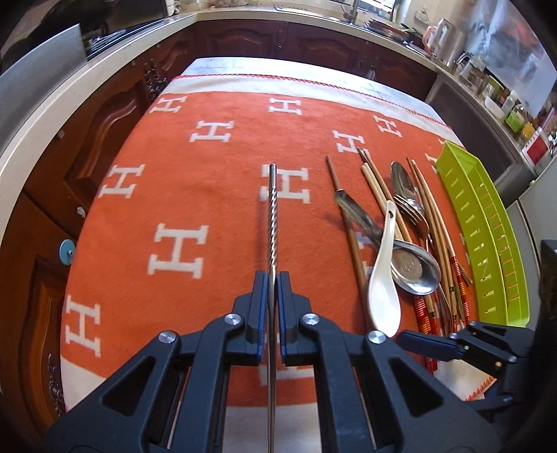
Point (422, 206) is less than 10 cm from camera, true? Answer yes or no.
No.
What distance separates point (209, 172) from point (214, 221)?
5.5 cm.
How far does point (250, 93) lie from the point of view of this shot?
28.8 cm.
